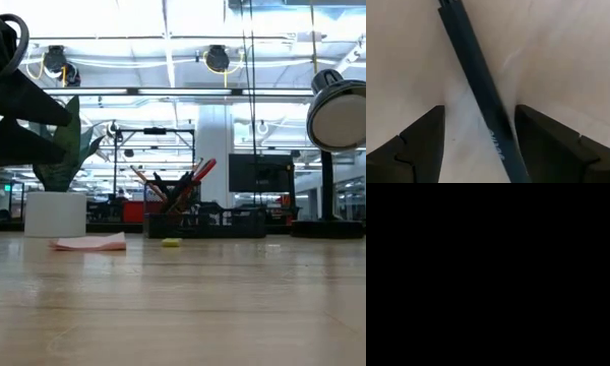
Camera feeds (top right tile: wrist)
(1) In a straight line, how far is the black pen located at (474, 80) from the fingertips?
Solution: 0.02m.
